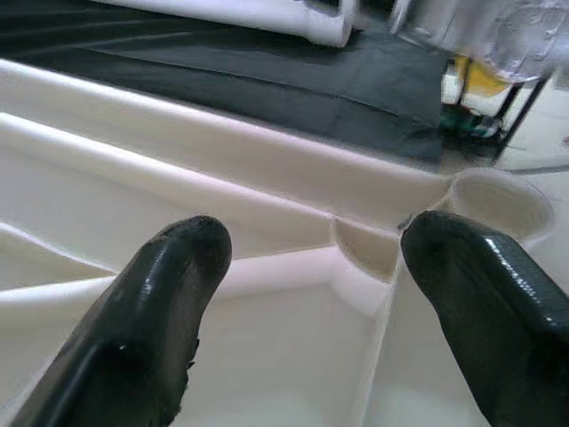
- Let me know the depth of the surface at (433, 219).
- The surface at (433, 219) sits 3.5 inches from the camera.
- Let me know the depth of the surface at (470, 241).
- The surface at (470, 241) sits 2.8 inches from the camera.
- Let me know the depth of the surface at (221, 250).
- The surface at (221, 250) sits 3.7 inches from the camera.
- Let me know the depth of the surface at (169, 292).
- The surface at (169, 292) sits 2.5 inches from the camera.
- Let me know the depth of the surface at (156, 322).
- The surface at (156, 322) sits 2.4 inches from the camera.
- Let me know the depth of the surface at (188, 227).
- The surface at (188, 227) sits 3.3 inches from the camera.
